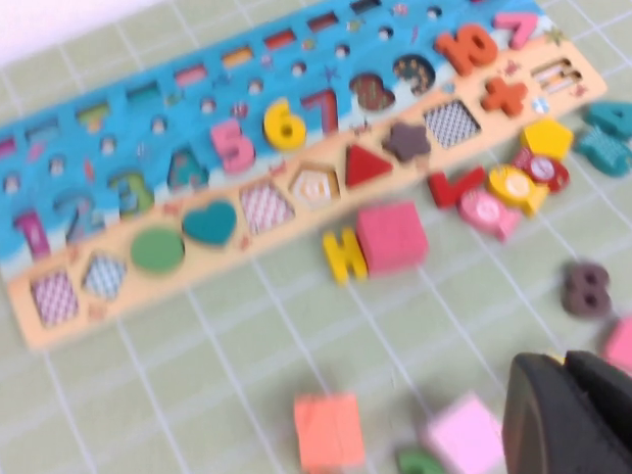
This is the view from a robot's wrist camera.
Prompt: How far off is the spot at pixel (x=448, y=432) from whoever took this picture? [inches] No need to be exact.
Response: Approximately 13 inches.

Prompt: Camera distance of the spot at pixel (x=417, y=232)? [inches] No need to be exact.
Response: It's 16 inches away.

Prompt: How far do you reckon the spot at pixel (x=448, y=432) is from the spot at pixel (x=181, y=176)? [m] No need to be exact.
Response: Best guess: 0.25 meters.

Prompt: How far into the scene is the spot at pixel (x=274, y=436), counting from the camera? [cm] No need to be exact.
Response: It's 37 centimeters away.

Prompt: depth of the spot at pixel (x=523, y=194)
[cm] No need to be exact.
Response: I'd estimate 43 centimeters.

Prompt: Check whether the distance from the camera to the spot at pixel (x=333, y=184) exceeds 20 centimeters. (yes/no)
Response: Yes.

